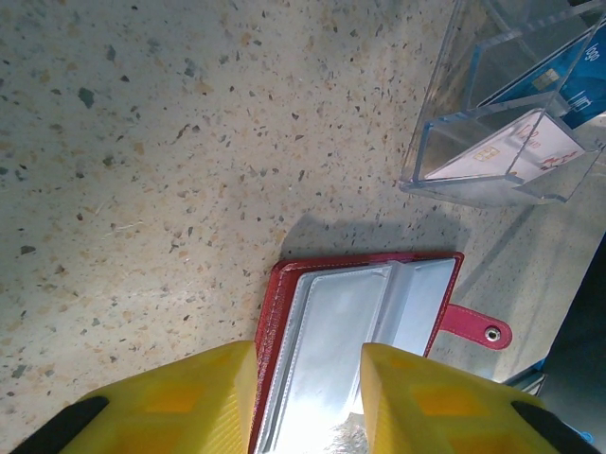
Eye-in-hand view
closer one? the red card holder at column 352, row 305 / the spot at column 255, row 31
The spot at column 255, row 31

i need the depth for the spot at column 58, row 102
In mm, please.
84 millimetres

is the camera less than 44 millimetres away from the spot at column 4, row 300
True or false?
False

